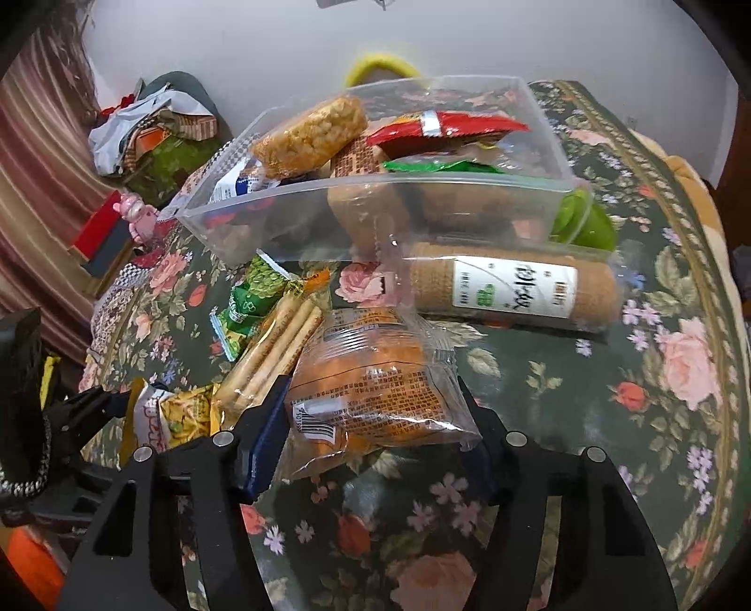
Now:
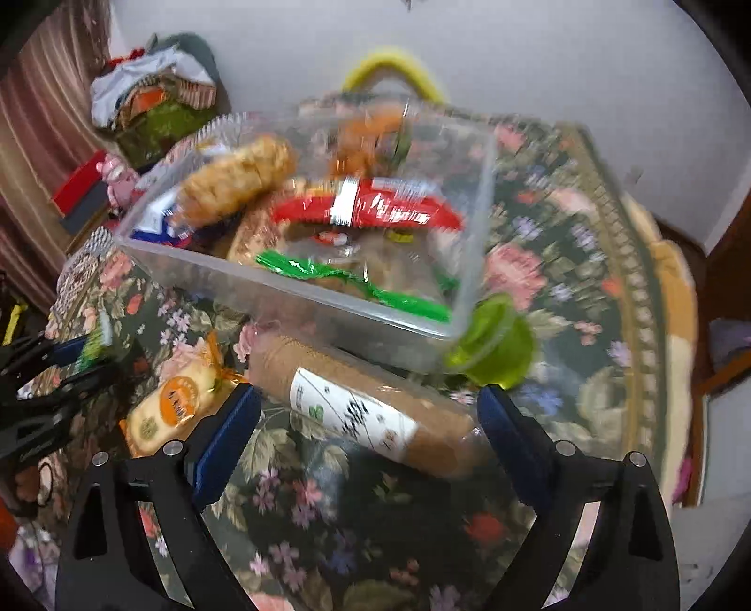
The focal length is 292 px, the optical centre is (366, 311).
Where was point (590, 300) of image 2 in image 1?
[634, 201]
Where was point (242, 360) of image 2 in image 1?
[350, 300]
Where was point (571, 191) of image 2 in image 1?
[586, 131]
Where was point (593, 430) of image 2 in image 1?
[675, 295]
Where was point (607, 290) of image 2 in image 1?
[643, 194]
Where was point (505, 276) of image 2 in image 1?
hidden
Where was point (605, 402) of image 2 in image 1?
[676, 273]
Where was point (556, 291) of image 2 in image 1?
[606, 198]
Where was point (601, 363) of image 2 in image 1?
[661, 244]
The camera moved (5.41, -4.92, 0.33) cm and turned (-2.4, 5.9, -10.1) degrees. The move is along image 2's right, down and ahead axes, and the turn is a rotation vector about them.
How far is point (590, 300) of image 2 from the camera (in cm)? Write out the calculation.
Same point in image 1: (634, 201)
Lens distortion: too large to triangulate
Depth by eye ≈ 16.4 cm
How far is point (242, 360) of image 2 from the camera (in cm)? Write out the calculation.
Same point in image 1: (350, 300)
Lens distortion: too large to triangulate
Depth by eye ≈ 17.5 cm
